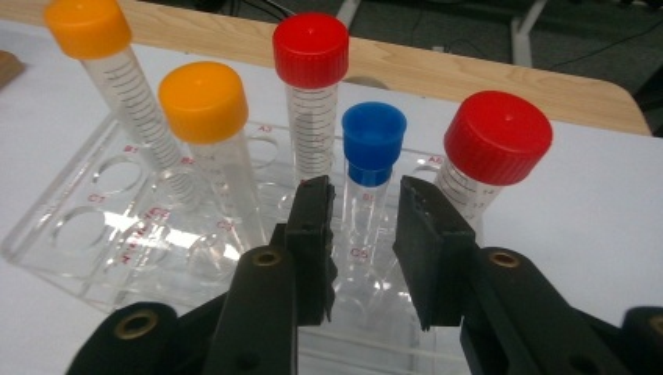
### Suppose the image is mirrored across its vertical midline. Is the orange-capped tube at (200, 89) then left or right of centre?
right

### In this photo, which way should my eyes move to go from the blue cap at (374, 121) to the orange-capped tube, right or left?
left

